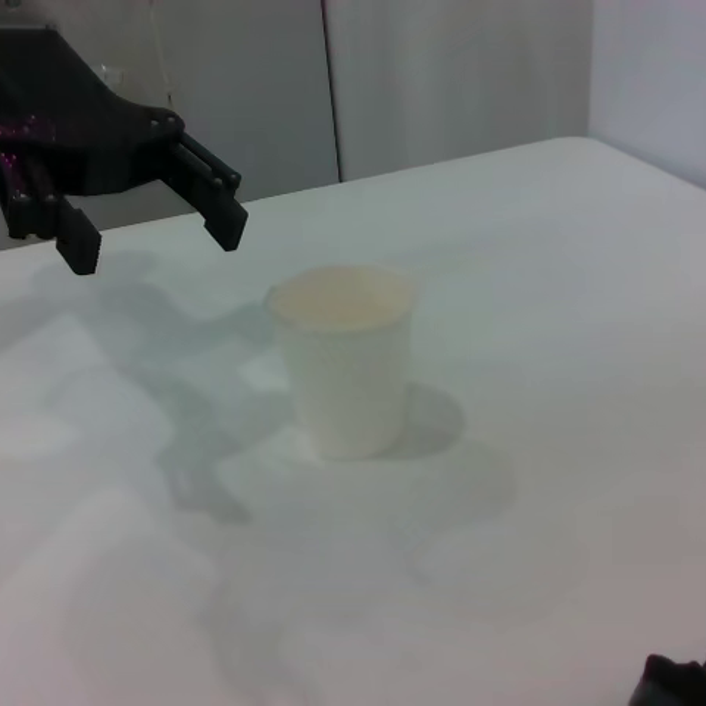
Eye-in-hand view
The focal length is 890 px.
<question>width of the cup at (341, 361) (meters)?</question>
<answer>0.062</answer>
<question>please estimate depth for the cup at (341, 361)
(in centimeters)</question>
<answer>41.2</answer>
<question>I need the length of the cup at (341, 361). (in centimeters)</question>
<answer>10.0</answer>
